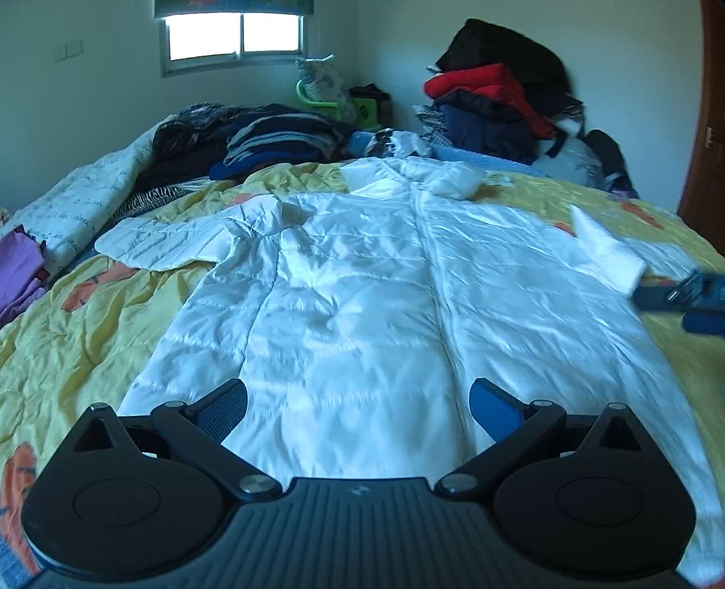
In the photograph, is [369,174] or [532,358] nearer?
[532,358]

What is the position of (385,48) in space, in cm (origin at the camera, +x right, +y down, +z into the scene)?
(19.0, -195.9, 225.5)

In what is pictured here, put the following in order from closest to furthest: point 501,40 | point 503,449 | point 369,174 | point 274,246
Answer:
point 503,449, point 274,246, point 369,174, point 501,40

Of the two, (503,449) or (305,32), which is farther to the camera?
(305,32)

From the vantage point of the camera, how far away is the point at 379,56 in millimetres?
2321

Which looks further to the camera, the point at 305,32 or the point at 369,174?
the point at 305,32

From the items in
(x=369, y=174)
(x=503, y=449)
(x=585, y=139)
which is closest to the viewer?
(x=503, y=449)

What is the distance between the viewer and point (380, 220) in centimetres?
47.8

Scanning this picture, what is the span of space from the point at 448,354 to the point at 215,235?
0.312 m

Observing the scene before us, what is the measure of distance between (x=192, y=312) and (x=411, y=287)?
0.722 ft

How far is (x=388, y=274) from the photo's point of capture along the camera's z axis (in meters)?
0.368

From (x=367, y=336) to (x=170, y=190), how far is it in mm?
744

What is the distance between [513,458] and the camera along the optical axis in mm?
67

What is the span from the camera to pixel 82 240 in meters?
0.546

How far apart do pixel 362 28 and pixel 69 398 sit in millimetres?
3102

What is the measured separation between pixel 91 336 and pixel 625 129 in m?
2.464

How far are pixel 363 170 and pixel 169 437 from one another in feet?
1.733

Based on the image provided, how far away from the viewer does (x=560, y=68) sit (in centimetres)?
139.5

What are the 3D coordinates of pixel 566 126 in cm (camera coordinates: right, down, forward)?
(108.6, -89.5, 145.2)

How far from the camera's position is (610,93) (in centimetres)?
141.5

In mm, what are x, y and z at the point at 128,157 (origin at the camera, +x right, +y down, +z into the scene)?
(-637, -378, 735)

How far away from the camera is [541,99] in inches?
55.33

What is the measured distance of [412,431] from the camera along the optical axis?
0.648 ft
